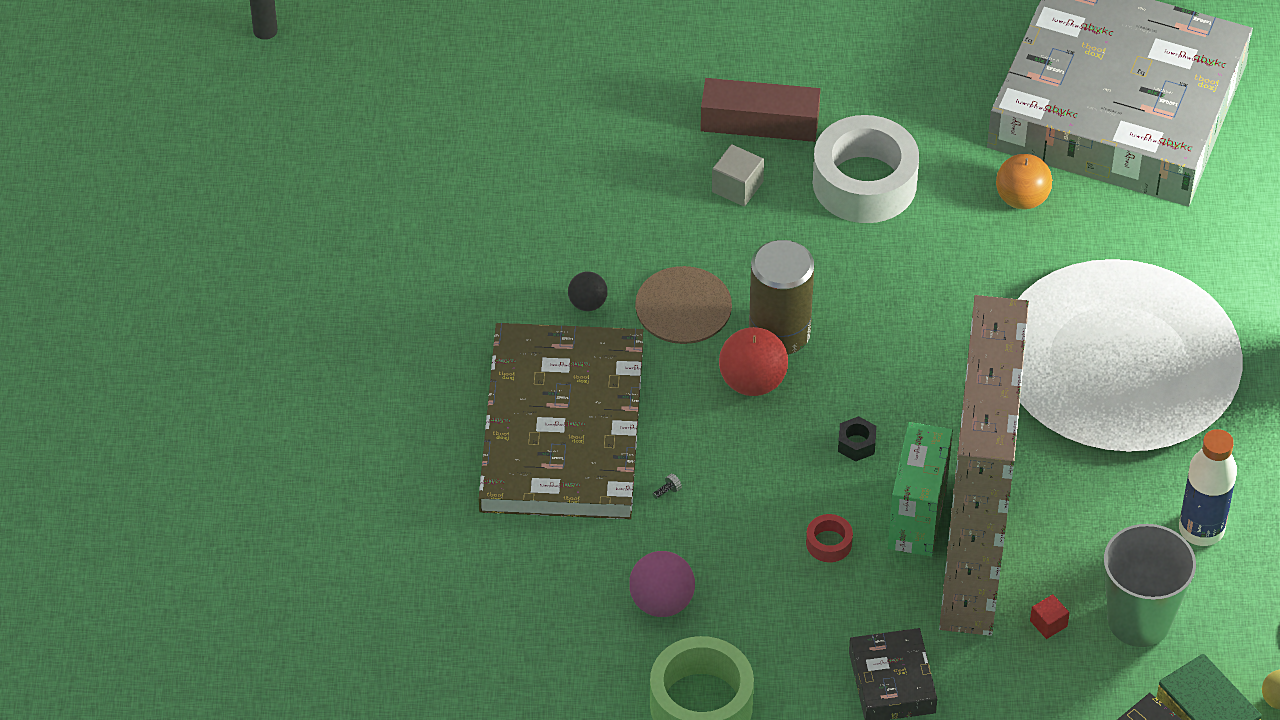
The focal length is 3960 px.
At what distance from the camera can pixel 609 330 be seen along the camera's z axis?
13.787 feet

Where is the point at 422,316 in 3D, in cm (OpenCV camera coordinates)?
(-23.3, -4.7, 424.7)

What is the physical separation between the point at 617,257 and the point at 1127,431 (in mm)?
587

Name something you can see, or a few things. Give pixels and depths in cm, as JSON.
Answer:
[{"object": "can", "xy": [782, 292], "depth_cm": 412.3}]

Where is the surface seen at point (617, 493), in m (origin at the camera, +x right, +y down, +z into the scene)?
(-0.023, 0.137, 4.072)

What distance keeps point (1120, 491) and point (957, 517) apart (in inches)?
12.79

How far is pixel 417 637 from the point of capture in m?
3.995

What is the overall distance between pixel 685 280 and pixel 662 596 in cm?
44.7

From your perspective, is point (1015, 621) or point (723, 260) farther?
point (723, 260)

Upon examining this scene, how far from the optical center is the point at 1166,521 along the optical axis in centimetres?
408.2

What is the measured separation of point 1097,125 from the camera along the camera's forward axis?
14.198ft

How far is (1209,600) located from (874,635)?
0.350 m

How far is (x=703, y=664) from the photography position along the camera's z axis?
395.4 cm

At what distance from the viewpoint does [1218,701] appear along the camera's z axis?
12.811ft

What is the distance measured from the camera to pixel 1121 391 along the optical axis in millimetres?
4180

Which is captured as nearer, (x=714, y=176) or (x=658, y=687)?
(x=658, y=687)

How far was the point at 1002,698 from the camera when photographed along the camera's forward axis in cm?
395.0
